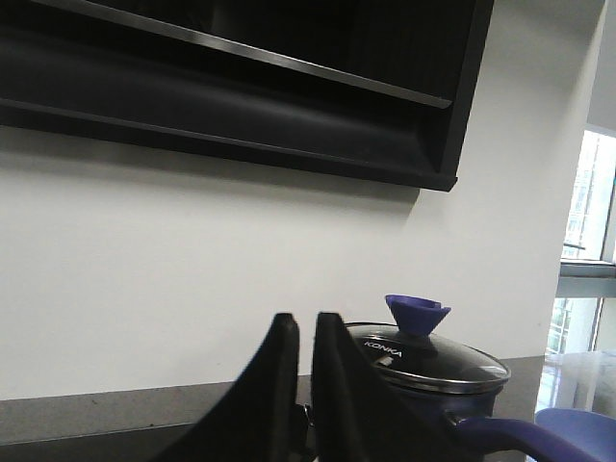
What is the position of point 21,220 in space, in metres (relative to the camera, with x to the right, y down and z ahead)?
(-0.305, 0.010, 0.510)

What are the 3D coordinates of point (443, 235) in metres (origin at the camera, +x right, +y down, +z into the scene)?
(0.225, 0.039, 0.793)

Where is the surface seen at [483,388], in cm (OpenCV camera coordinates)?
(13.5, 13.6, 37.0)

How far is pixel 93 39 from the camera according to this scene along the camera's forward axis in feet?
1.593

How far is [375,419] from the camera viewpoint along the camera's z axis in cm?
6.8

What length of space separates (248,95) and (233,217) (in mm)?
156

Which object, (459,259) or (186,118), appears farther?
(459,259)

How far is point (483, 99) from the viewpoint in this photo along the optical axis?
0.792 meters

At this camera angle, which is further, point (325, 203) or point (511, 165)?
point (511, 165)

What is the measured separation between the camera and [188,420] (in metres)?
0.543

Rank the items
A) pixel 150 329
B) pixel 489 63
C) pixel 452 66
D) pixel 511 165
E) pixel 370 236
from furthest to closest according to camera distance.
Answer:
pixel 511 165 > pixel 489 63 > pixel 370 236 > pixel 452 66 > pixel 150 329

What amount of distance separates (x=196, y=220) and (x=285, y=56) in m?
0.228

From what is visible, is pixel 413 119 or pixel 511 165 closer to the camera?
pixel 413 119

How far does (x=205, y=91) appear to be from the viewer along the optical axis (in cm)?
54.6

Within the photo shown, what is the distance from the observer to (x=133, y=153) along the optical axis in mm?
552

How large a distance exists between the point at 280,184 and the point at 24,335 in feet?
1.132

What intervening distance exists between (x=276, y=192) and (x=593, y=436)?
1.617ft

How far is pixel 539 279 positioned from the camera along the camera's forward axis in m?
0.919

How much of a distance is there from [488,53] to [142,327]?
668 millimetres

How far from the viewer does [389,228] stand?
2.428ft

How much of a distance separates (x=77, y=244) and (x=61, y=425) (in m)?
0.190

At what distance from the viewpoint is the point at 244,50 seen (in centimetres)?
52.9

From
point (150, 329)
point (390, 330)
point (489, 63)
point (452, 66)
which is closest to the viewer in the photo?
point (390, 330)
